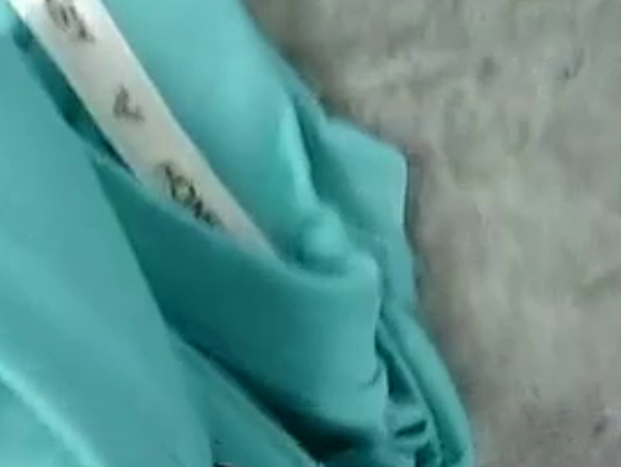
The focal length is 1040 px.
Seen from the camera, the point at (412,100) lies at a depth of 166mm.
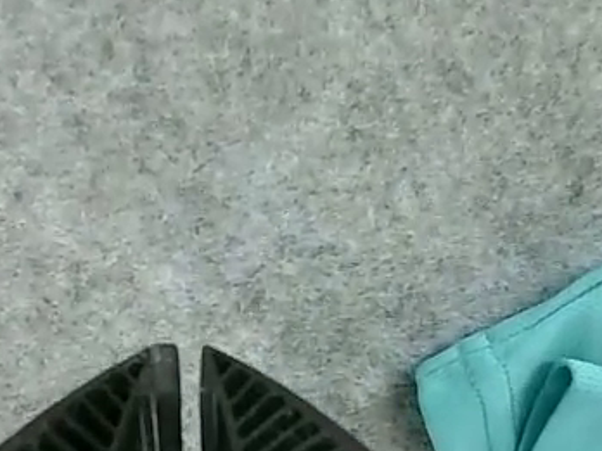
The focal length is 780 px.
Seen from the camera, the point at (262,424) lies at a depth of 111mm.
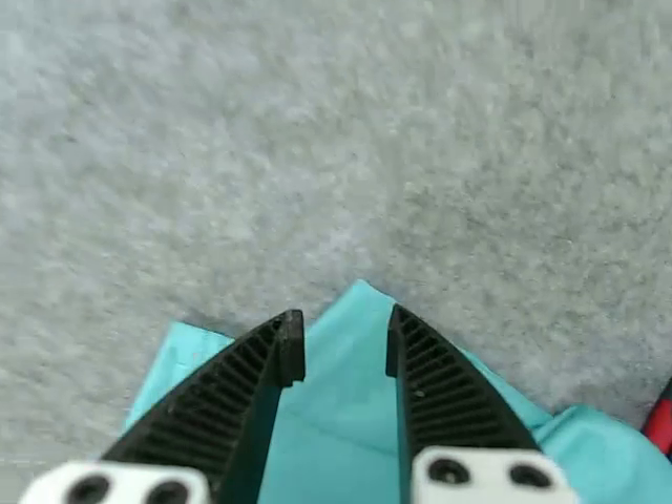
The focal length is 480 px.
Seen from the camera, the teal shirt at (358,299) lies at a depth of 184mm.
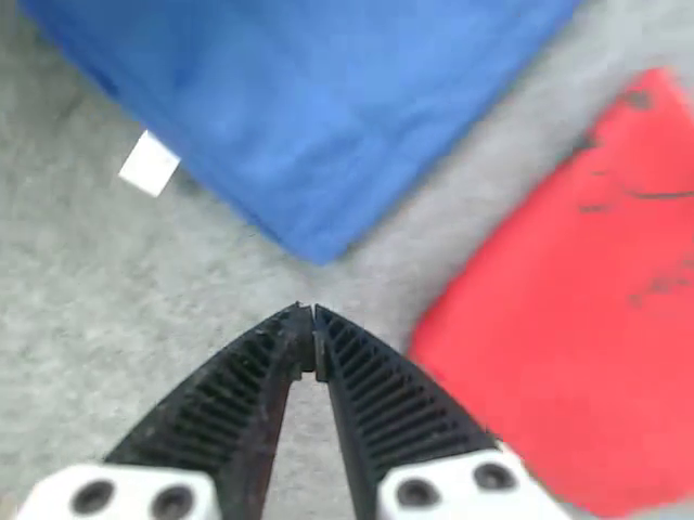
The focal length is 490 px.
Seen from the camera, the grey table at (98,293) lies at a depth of 180mm.
